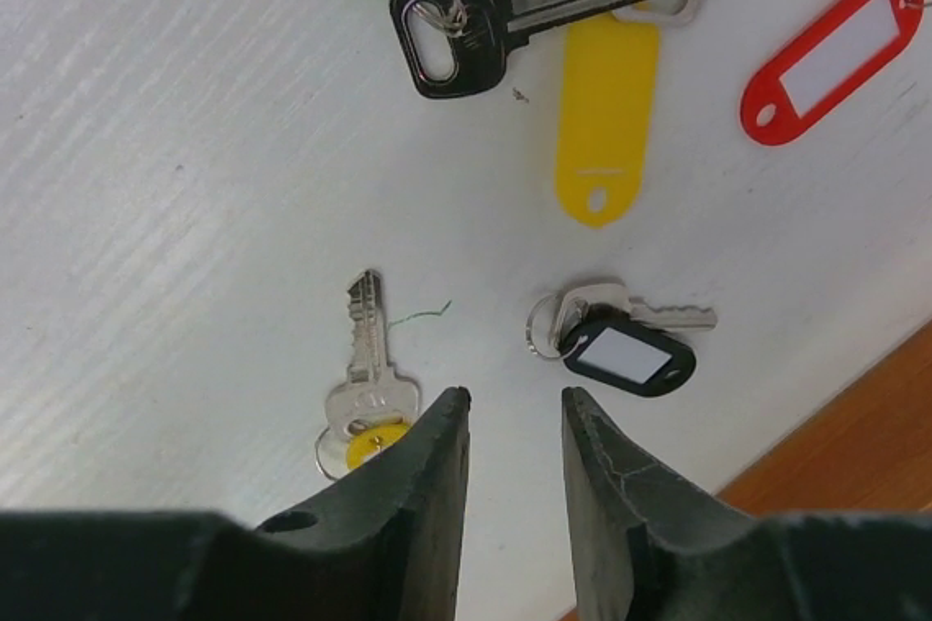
Query: If you slide a card upward over the picture from the bottom, which of the black-tagged key at x=613, y=349 or the yellow key at x=610, y=53 disappears sooner?
[A] the black-tagged key
[B] the yellow key
Result: A
Query: Sorting detections by x ascending, would the yellow key at x=610, y=53 come before or after an object sitting exactly at the image centre?
[A] after
[B] before
Result: A
Query: A person facing toward the camera: which side of the yellow key at x=610, y=53 is the silver key at x=372, y=397 on for them, right or left?
[A] right
[B] left
Result: A
Query: For someone standing across from the camera and looking straight back at it, is the black-tagged key at x=613, y=349 to the right or left of the silver key at x=372, y=397?
[A] left
[B] right
Result: A
Query: If you guide a person sharing the camera's view toward the black-tagged key at x=613, y=349 by clock directions, with 12 straight ahead, is it closer to 9 o'clock or 3 o'clock?
[A] 9 o'clock
[B] 3 o'clock
Result: B
